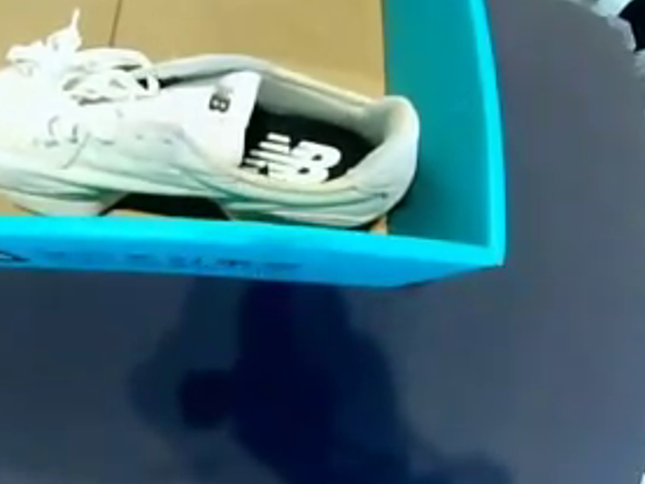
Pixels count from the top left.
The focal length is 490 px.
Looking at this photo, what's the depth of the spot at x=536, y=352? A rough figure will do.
37 cm
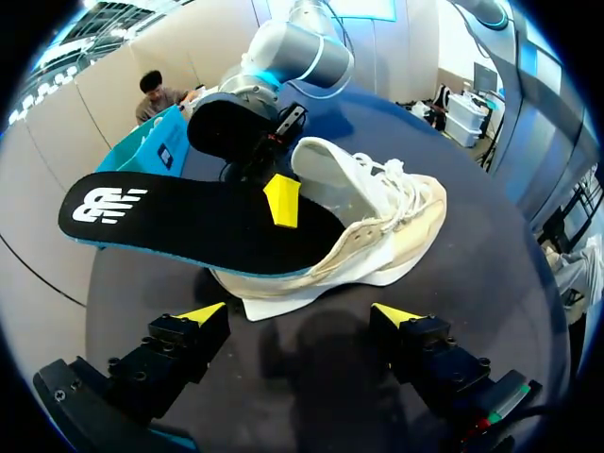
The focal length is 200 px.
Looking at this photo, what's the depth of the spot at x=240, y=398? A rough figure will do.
15 cm
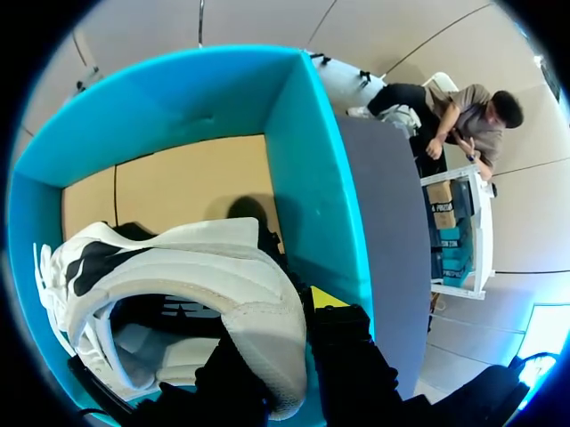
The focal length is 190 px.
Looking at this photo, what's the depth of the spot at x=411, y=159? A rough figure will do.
34 cm
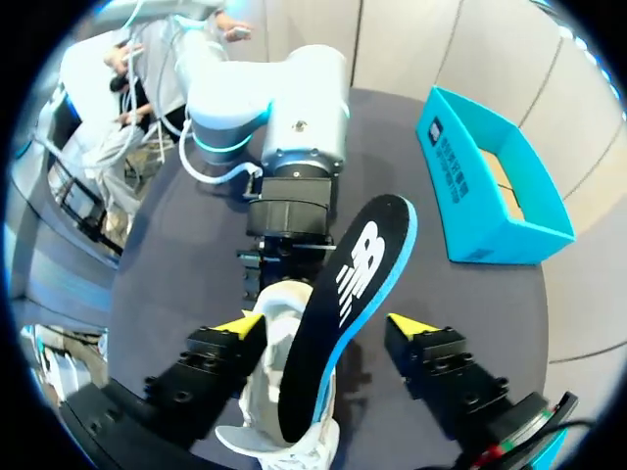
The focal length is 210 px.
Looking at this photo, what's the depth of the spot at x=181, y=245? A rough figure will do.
29 cm
